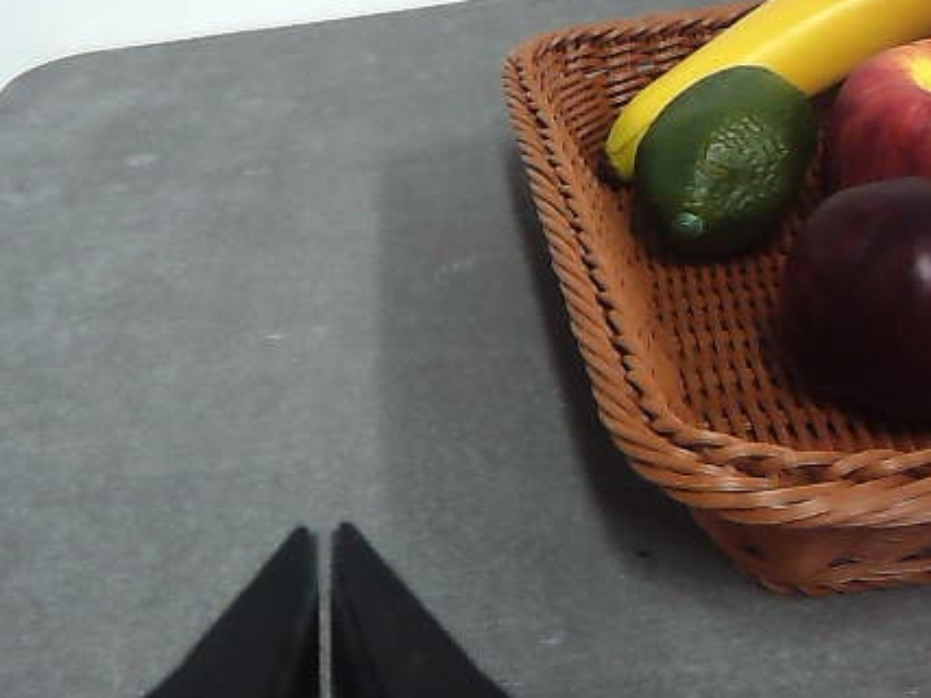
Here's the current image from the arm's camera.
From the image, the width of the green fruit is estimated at 2.1 inches.
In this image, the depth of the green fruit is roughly 12.9 inches.
